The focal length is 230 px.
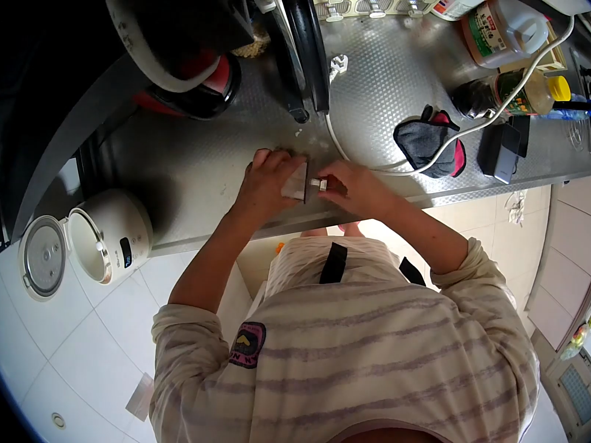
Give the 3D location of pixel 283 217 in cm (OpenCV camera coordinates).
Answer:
(-2.5, -0.7, 48.1)

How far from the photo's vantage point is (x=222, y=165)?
0.452 m

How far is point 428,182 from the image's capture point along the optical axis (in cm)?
40.3

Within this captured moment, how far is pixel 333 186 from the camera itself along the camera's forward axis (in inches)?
14.18

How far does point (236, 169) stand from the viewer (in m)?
0.450

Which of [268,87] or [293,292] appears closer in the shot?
[293,292]

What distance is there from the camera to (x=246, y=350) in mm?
198

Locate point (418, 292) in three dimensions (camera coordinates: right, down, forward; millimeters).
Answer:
(142, 84, 229)

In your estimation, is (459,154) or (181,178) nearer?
(459,154)

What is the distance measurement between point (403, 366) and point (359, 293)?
4.08 inches

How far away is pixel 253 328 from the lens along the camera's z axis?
0.763 feet

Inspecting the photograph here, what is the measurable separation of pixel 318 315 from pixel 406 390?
0.123 meters

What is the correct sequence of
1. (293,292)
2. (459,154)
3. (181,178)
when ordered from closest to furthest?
(293,292) < (459,154) < (181,178)

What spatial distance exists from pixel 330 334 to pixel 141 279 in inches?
29.43

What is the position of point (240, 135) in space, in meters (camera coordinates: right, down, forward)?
(-0.113, -0.172, 0.427)

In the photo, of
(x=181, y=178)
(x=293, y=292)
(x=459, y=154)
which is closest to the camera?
(x=293, y=292)

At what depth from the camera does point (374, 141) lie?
0.705 m

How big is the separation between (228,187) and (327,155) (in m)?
0.214

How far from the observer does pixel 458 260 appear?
27.3cm

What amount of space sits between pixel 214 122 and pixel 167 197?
218 mm

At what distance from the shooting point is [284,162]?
0.354 meters

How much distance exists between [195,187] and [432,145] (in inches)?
19.53
